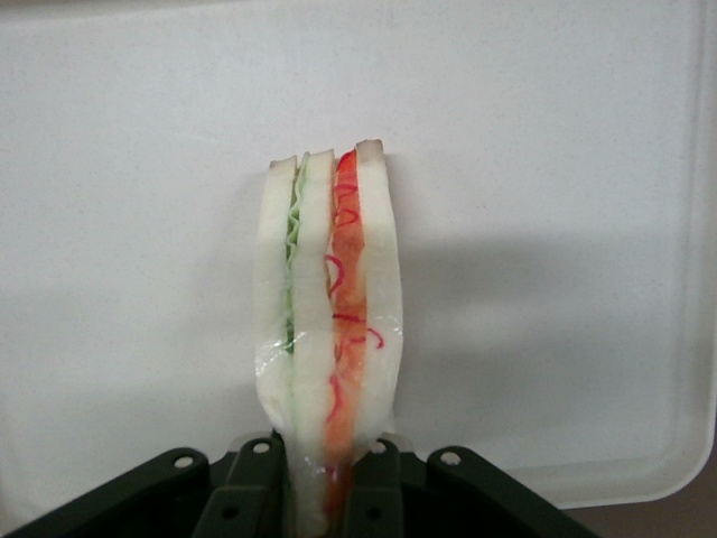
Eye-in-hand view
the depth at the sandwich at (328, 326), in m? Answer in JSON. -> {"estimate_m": 0.122}
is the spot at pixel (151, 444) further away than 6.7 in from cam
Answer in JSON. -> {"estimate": true}
